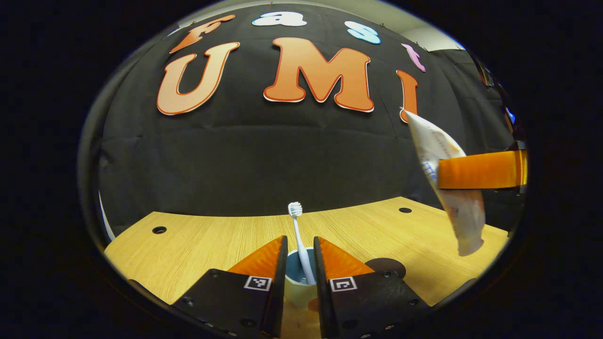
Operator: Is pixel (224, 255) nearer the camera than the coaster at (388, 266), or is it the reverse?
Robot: The coaster at (388, 266), it seems.
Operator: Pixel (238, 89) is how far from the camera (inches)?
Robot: The camera is 14.1 inches from pixel (238, 89).
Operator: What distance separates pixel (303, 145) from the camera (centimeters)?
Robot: The depth is 45.6 centimeters.
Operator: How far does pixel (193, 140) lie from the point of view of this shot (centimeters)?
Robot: About 37.1 centimeters.
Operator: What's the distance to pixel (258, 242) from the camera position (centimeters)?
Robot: It's roughly 34.4 centimeters from the lens.
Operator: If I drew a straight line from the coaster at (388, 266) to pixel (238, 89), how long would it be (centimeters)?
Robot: That's roughly 64.6 centimeters.
